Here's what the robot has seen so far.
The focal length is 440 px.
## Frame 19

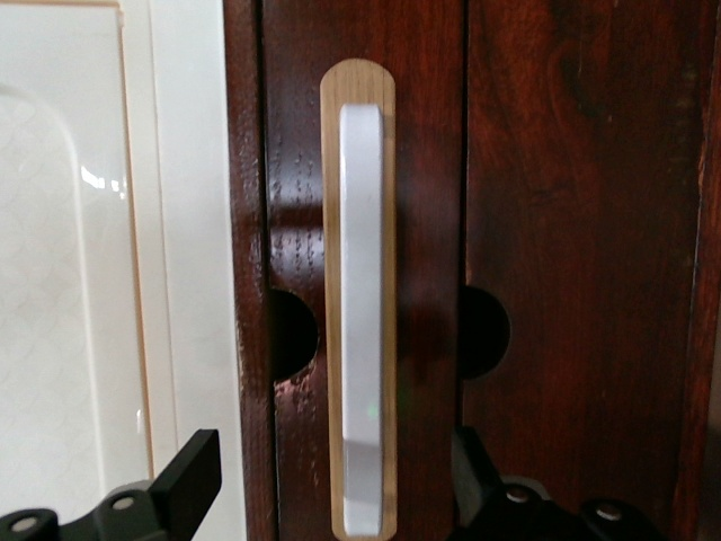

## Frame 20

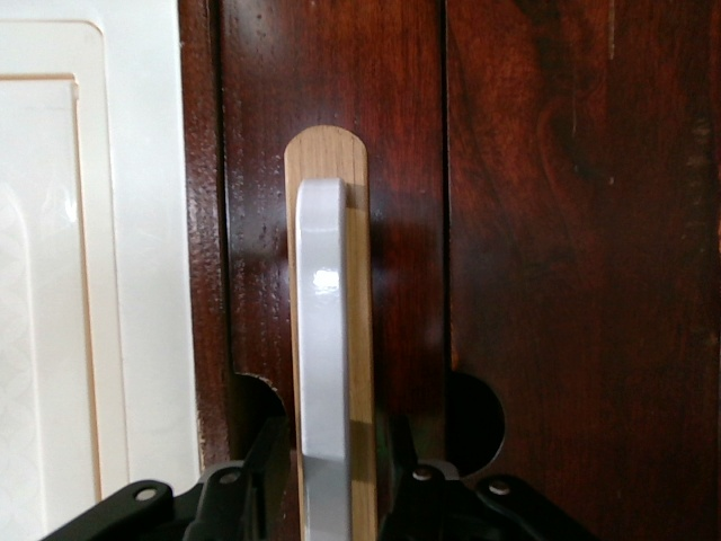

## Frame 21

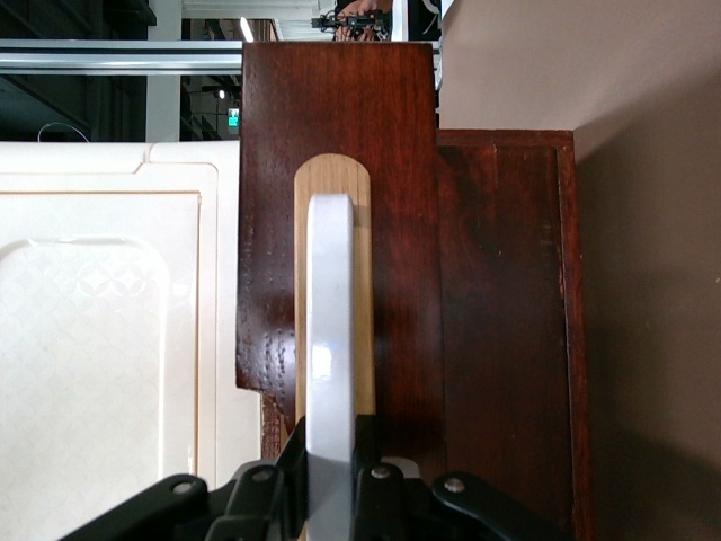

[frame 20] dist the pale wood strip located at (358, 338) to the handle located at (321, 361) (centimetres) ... 2.6
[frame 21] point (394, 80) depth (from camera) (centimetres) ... 17.4
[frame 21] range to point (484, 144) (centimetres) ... 28.2
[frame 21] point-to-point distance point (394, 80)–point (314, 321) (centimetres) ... 10.4
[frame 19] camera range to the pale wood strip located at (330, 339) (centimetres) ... 18.3
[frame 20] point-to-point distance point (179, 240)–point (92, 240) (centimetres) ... 3.4
